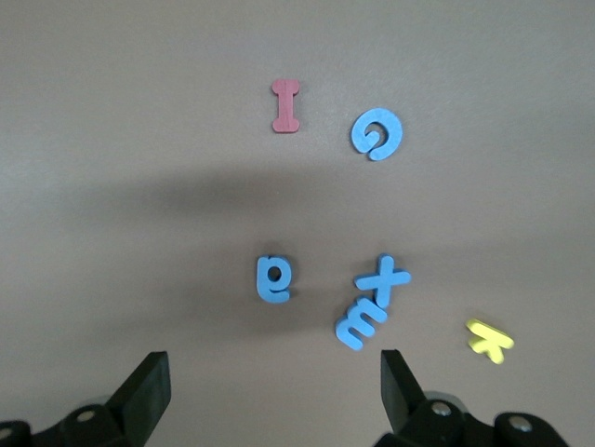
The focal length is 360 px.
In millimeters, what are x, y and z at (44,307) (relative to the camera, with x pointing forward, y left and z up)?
(262, 188, -61)

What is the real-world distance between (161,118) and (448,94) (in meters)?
0.189

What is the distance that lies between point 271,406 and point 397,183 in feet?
0.635

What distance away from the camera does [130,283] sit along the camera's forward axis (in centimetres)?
25.9

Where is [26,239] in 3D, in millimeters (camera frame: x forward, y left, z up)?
(252, 193, -10)

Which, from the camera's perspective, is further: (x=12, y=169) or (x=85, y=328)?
(x=85, y=328)

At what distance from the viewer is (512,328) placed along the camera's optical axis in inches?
10.41

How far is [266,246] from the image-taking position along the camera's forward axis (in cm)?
25.3

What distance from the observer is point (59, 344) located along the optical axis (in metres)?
0.268

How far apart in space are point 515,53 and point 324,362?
0.247 m

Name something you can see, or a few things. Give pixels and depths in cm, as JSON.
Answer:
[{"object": "red letter", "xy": [285, 104], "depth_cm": 22.8}, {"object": "yellow letter", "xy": [490, 340], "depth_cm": 25.7}]

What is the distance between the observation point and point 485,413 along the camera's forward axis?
0.278 metres

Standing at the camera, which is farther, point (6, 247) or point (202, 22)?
point (6, 247)

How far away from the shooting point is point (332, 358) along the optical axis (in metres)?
0.270

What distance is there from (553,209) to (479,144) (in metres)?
0.071

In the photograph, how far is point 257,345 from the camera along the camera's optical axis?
0.881ft

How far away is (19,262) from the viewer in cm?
25.5
